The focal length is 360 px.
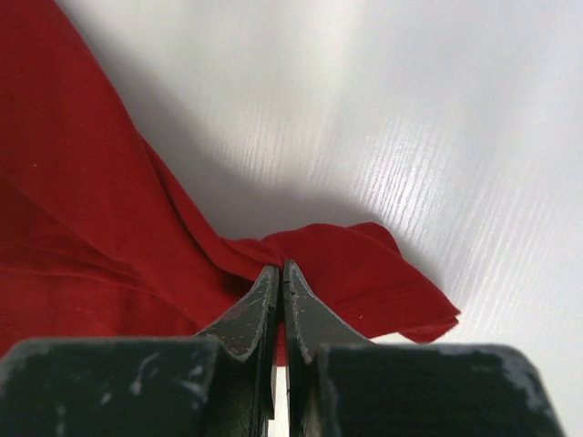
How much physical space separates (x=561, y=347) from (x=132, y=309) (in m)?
0.287

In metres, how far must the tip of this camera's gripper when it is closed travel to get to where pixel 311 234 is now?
0.062

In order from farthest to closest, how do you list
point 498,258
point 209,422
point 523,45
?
point 498,258 > point 523,45 > point 209,422

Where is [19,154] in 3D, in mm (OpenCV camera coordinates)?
(-153, -38, 199)

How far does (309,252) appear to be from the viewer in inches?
8.06

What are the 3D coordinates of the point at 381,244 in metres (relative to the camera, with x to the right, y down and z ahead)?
(0.051, 0.013, 0.203)

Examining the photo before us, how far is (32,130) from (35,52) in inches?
1.61

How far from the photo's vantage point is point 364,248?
0.202 metres

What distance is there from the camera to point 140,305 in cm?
23.1

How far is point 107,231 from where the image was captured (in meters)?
0.200

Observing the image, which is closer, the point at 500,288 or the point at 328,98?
the point at 328,98

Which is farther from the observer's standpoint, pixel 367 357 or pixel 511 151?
pixel 511 151

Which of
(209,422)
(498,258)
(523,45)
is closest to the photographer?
(209,422)

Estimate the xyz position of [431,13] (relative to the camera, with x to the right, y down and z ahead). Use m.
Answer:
(0.074, -0.110, 0.186)

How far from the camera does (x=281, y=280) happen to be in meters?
0.121

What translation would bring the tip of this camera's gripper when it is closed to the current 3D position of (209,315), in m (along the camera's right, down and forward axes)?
(-0.044, 0.034, 0.058)

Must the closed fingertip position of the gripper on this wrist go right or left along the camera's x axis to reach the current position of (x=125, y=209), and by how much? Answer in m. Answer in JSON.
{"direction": "left", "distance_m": 0.088}

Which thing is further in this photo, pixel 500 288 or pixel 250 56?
pixel 500 288

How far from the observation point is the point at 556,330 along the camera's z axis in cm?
23.3

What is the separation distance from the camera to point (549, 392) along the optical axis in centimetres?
24.8

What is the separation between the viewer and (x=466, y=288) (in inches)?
9.03

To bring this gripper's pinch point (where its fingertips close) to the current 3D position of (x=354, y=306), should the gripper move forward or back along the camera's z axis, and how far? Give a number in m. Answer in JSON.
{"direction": "forward", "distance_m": 0.054}

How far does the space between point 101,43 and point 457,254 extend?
0.249 meters

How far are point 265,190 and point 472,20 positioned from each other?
14.5cm

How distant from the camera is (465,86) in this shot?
0.194 metres

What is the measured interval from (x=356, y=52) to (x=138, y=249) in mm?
164
